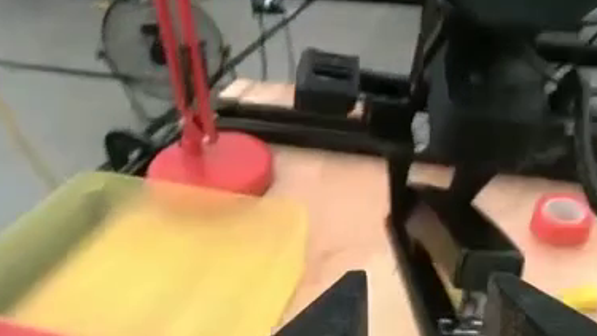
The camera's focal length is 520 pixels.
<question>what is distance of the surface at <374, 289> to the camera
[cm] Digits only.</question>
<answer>47.8</answer>
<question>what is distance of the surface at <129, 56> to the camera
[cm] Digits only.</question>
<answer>270.2</answer>
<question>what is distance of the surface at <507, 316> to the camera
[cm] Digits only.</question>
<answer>8.6</answer>
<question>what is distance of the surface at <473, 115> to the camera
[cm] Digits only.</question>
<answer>21.1</answer>
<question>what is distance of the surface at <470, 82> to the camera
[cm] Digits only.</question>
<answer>22.1</answer>
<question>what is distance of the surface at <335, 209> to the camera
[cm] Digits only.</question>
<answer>58.6</answer>
